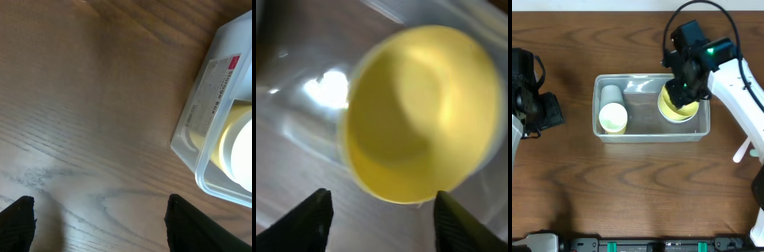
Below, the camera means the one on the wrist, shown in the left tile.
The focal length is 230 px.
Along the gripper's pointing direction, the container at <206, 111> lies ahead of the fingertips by 137 millimetres.
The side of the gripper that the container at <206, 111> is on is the right.
